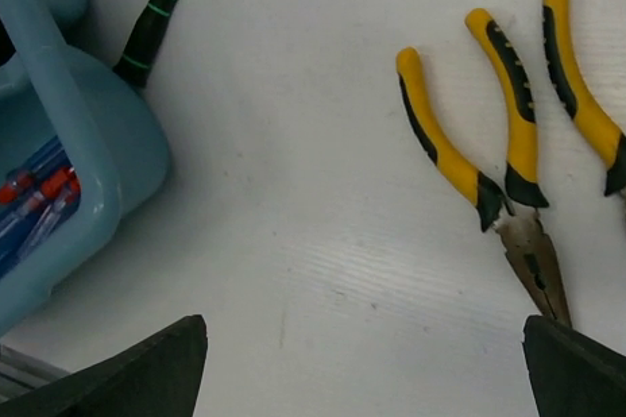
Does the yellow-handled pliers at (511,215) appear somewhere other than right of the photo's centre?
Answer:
no
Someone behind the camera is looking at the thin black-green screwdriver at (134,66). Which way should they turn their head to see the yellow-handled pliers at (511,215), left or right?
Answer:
right
